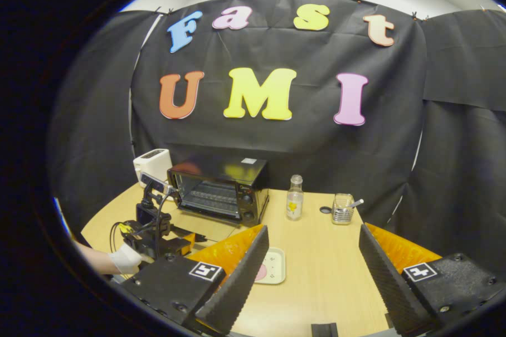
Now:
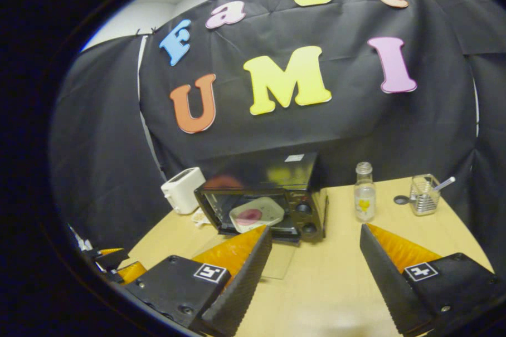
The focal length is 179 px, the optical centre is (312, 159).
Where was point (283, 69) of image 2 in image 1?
[260, 84]
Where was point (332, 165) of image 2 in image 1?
[278, 172]
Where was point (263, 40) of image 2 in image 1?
[252, 53]
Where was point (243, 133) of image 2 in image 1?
[212, 129]
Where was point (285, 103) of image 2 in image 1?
[253, 114]
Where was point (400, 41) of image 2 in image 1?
[365, 80]
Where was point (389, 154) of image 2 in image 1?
[328, 172]
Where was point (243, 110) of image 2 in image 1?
[218, 110]
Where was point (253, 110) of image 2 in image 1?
[226, 113]
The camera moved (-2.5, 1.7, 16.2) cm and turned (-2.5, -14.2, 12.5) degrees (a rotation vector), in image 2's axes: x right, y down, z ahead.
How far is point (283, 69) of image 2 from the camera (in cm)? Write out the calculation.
Same point in image 1: (260, 84)
Lens distortion: too large to triangulate
Depth by eye ≈ 65.7 cm
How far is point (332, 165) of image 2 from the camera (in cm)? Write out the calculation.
Same point in image 1: (278, 172)
Lens distortion: small
With the camera's turn undone = (278, 172) rotated by (2.5, 14.2, -12.5) degrees = (325, 166)
Disparity in x = 325 − 332 = -7 px, too small to triangulate
Depth by eye ≈ 77.4 cm
